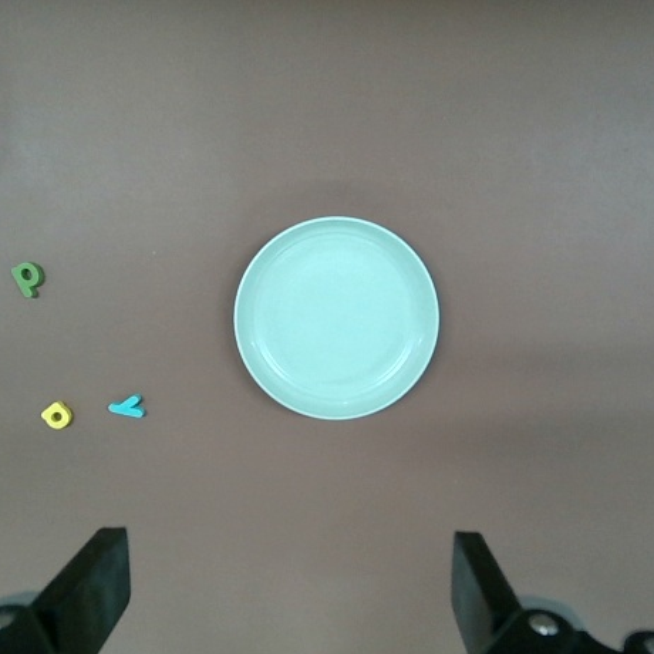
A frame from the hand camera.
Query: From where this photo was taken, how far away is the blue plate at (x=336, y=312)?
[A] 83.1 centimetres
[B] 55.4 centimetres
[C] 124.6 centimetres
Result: [B]
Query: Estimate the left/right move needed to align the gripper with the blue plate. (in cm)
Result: right: 1.9 centimetres
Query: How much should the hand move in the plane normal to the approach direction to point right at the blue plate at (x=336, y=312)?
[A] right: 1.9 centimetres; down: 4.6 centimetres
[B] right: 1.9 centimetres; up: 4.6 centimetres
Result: [B]
